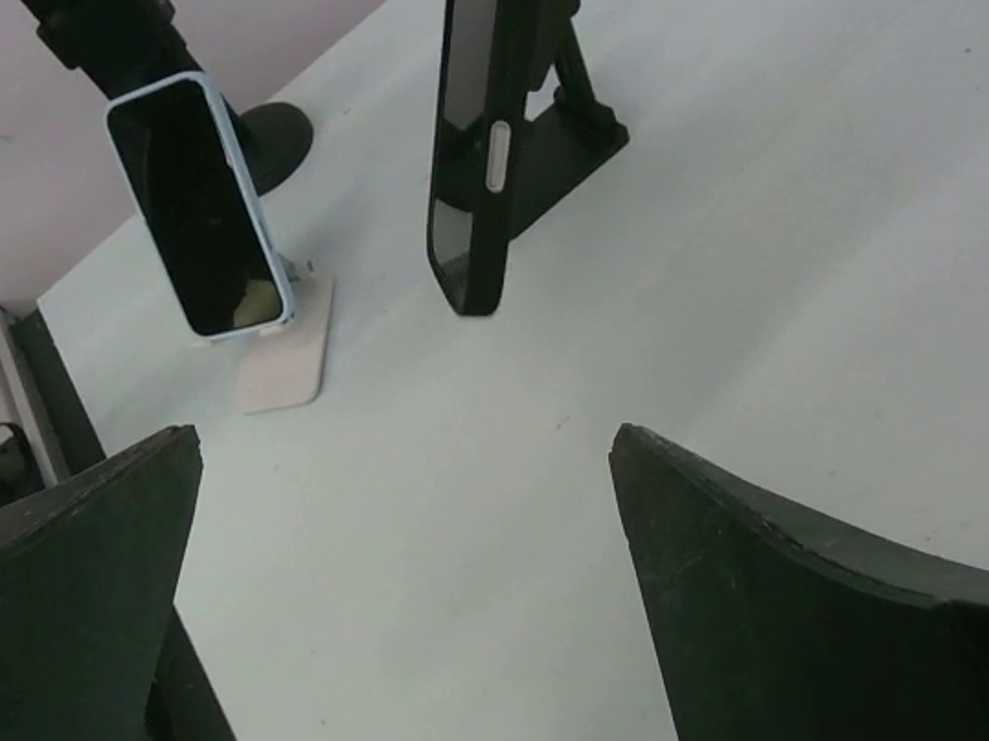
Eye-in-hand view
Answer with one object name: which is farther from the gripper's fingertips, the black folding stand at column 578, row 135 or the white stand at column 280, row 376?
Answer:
The black folding stand
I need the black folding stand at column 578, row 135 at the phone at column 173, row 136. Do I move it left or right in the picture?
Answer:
Left
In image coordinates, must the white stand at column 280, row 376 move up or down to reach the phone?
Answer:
Up
